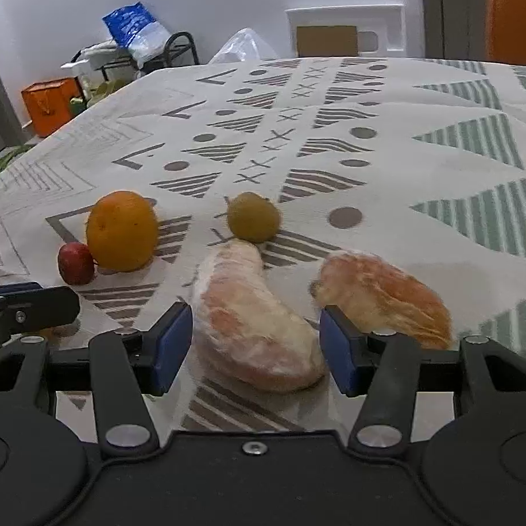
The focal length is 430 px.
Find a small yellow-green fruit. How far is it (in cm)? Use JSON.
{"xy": [253, 217], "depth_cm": 21.8}
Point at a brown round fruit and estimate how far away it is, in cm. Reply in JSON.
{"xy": [74, 259], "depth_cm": 22.1}
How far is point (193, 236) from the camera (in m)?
0.241
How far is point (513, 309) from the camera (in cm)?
15.6
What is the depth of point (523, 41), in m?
0.468
